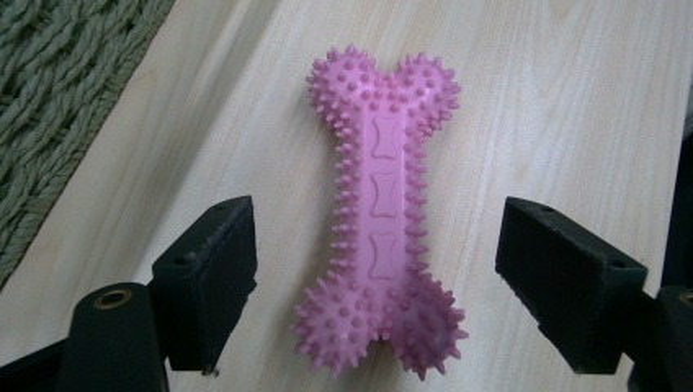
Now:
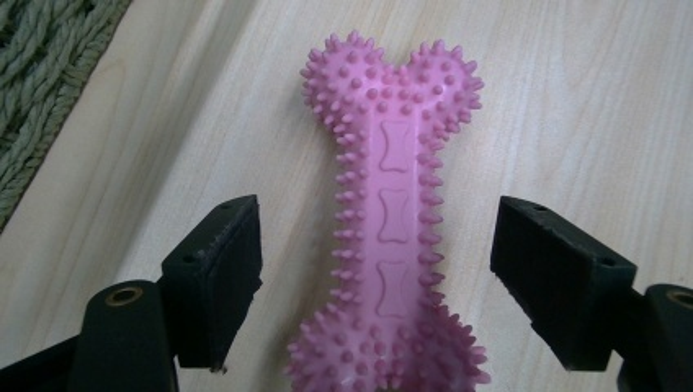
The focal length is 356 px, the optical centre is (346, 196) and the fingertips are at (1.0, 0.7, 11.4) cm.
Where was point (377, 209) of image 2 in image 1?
[370, 189]
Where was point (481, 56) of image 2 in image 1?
[461, 67]
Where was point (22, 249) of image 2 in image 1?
[64, 229]
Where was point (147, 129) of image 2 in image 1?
[174, 128]
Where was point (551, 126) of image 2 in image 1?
[524, 127]
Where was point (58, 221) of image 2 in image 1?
[95, 206]
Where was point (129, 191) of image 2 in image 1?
[157, 181]
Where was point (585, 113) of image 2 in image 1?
[554, 116]
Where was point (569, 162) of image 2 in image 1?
[540, 158]
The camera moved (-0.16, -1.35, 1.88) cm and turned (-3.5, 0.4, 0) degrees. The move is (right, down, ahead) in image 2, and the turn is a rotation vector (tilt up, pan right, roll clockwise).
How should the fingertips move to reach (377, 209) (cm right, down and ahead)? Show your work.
Match in image 1: (370, 189)
Lens distortion: small
Corrected for the turn = (370, 189) rotated by (3.5, -0.4, 0) degrees = (368, 167)
Disparity in y = 167 − 209 = -42 px
Pixels from centre = 167 − 196 = -29 px
Depth = (focal length × move down − pixels from centre × move ahead) ÷ disparity = (356 × (-1.35) − (-29) × 1.88) ÷ (-42) = (-480.6 − (-54.52)) ÷ (-42) = -426.08 ÷ (-42) = 10.1 cm
Right of the camera = (x − centre x) × depth ÷ focal length = (377 − 346) × 10.1 ÷ 356 = 0.9 cm
Down from the camera = (y − centre y) × depth ÷ focal length = (209 − 196) × 10.1 ÷ 356 = 0.4 cm
Offset = (right, down, depth) − fingertips = (0.9, 0.4, 10.1) − (1.0, 0.7, 11.4) = (-0.1, -0.3, -1.3) cm
Would closing now pinch that exact spot? yes
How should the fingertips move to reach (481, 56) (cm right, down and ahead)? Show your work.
Match in image 1: (461, 67)
Lens distortion: small
Corrected for the turn = (461, 67) rotated by (3.5, -0.4, 0) degrees = (461, 42)
Disparity in x = 461 − 481 = -20 px
Pixels from centre = 461 − 346 = 115 px
Depth = (focal length × move right − pixels from centre × move ahead) ÷ disparity = (356 × (-0.16) − 115 × 1.88) ÷ (-20) = (-56.96 − 216.2) ÷ (-20) = -273.16 ÷ (-20) = 13.7 cm
Right of the camera = (x − centre x) × depth ÷ focal length = (481 − 346) × 13.7 ÷ 356 = 5.2 cm
Down from the camera = (y − centre y) × depth ÷ focal length = (56 − 196) × 13.7 ÷ 356 = -5.4 cm
Offset = (right, down, depth) − fingertips = (5.2, -5.4, 13.7) − (1.0, 0.7, 11.4) = (4.2, -6.1, 2.3) cm
Would closing now pinch that exact spot? no
